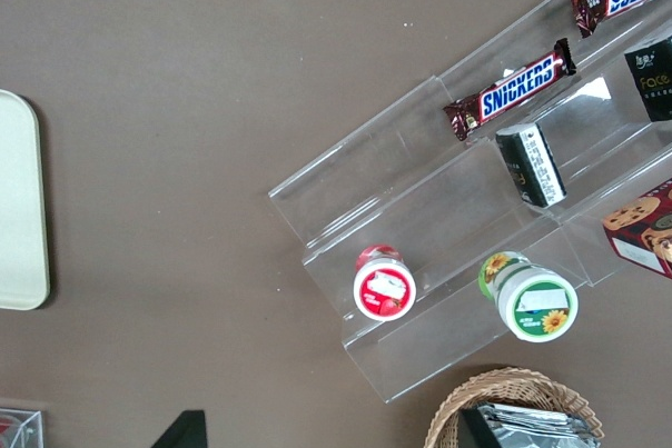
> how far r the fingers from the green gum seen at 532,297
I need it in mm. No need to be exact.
211
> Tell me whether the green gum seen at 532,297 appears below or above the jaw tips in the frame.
above
